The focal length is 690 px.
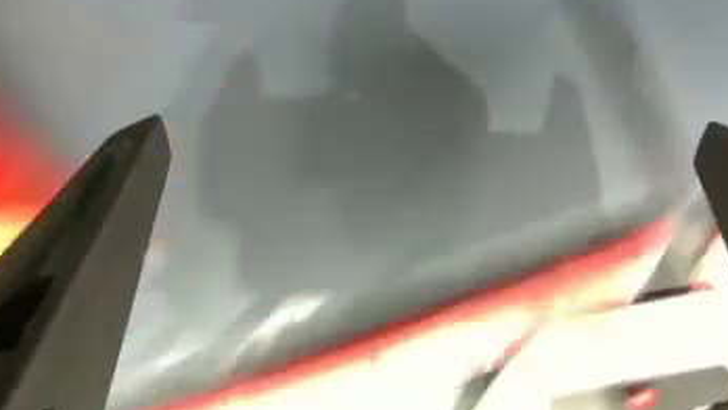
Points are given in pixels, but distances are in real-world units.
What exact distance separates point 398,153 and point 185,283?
0.246ft

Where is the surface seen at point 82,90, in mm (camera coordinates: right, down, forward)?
(-87, -36, 216)

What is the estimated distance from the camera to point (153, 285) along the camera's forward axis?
0.211 meters

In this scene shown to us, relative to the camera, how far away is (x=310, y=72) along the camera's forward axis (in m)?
0.210

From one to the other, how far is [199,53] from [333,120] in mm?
47

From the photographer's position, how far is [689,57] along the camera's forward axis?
0.200m

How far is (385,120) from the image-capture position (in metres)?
0.208

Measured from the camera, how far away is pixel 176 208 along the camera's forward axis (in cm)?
21.2

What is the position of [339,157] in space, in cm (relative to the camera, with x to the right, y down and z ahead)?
(-0.7, -1.4, 20.8)

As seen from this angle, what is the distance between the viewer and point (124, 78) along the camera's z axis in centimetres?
21.5

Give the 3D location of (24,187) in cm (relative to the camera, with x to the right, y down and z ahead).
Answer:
(-9.2, -0.5, 19.1)

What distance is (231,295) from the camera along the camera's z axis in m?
0.208

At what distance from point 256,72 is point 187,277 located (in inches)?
2.58

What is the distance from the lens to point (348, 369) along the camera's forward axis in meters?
0.210

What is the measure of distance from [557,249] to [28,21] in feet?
0.588

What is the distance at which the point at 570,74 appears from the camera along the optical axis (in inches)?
8.01

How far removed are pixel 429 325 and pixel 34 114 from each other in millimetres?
139

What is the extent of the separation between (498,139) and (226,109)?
3.28 inches
